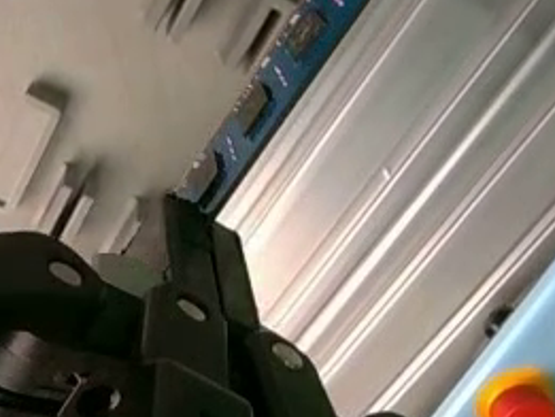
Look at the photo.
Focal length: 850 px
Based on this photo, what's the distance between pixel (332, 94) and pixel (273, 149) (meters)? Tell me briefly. About 0.035 m.
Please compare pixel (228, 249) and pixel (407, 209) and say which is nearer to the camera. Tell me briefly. The nearer one is pixel (228, 249).
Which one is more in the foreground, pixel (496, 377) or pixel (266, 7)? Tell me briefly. Pixel (266, 7) is closer.
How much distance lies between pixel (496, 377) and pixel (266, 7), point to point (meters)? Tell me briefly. Estimated: 0.201 m.
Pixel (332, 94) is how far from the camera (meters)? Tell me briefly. I'd say 0.390 m.
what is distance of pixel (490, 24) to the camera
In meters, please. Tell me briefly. Looks like 0.387 m.
